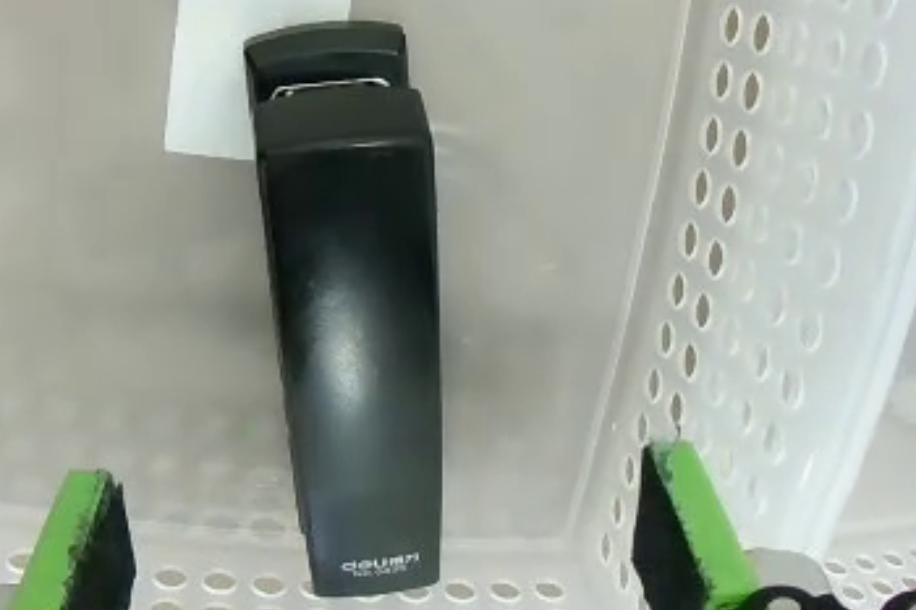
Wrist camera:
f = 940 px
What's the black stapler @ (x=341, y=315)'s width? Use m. 0.027 m
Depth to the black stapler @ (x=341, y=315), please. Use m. 0.157 m
